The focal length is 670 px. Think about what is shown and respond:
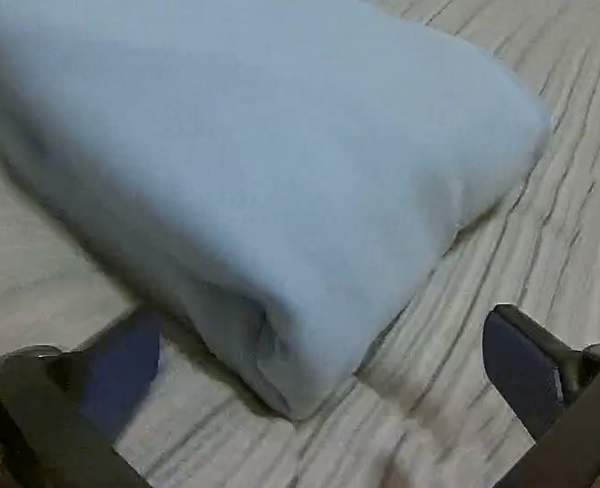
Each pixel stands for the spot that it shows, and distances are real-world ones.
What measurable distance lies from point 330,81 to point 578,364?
15.3cm

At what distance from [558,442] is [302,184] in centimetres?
12.7

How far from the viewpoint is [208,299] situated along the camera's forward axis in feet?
0.564

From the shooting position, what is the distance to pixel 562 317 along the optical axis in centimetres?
24.7

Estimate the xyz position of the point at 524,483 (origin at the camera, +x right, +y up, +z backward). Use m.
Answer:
(0.023, -0.026, -0.066)

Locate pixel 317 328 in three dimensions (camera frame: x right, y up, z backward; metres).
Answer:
(0.004, -0.021, -0.166)

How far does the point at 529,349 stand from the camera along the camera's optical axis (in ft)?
0.358

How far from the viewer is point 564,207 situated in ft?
1.020

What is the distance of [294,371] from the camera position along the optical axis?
16.0 cm

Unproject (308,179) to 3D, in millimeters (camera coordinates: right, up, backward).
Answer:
(2, 18, -192)

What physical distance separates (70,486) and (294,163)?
14.0 cm

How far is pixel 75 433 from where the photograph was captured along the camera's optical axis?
0.251ft

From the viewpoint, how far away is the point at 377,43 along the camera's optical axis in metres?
0.264

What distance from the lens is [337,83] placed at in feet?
0.747

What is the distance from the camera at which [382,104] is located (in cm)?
22.6
